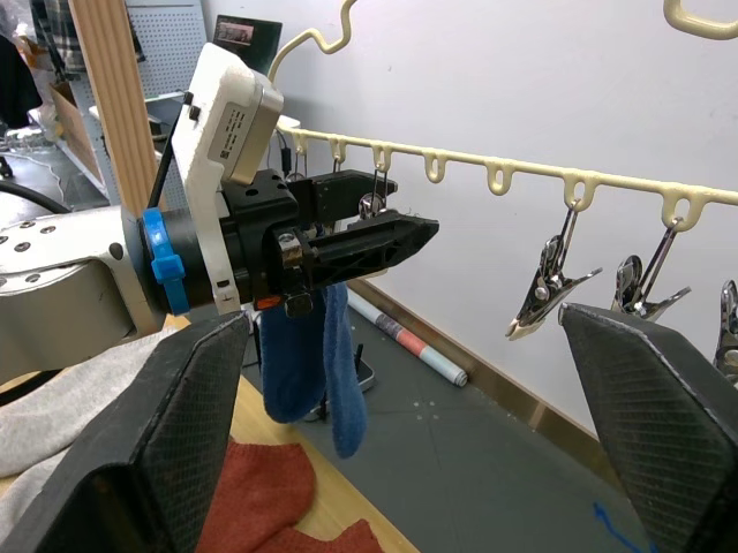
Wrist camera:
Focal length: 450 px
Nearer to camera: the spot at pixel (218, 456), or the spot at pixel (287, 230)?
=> spot at pixel (218, 456)
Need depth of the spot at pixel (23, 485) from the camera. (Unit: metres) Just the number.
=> 0.32
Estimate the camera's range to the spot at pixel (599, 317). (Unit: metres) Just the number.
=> 0.09
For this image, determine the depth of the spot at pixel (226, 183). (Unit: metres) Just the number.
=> 0.22
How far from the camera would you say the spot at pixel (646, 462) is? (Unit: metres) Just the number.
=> 0.08
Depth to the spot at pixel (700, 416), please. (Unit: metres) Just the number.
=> 0.06
